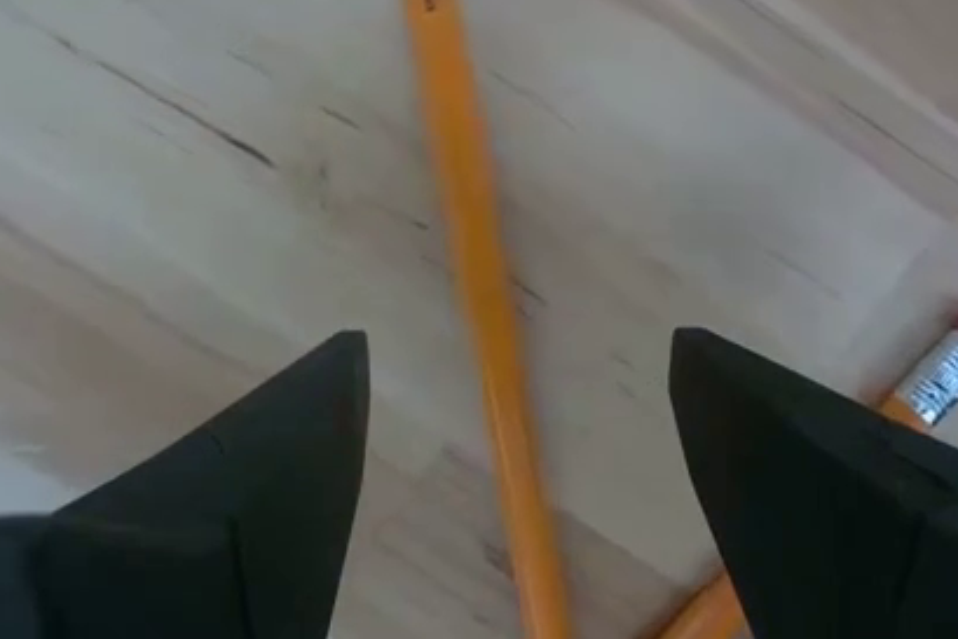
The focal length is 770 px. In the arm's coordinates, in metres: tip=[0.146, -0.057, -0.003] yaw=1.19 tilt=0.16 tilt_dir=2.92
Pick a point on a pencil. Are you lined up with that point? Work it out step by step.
Pencil: at (457, 200)
Going straight down, the gripper lands at: (519, 319)
Gap right in the picture: about -0.011 m
Gap up in the picture: about 0.019 m
Picture right, in the arm's axes = (cos(yaw), sin(yaw)) = (cos(1.19), sin(1.19)) = (0.372, 0.928)
Picture up, in the arm's axes = (-sin(yaw), cos(yaw)) = (-0.928, 0.372)
Move = gap right * picture right + gap up * picture up = -0.011 * (0.372, 0.928) + 0.019 * (-0.928, 0.372) = (-0.022, -0.003) m
Target = tip + move = (0.146, -0.057) + (-0.022, -0.003) = (0.124, -0.060) m
Length of the move = sqrt((-0.022)^2 + (-0.003)^2) = 0.022 m
Lined up (within 0.02 m)? 0.022 >= 0.02, so no
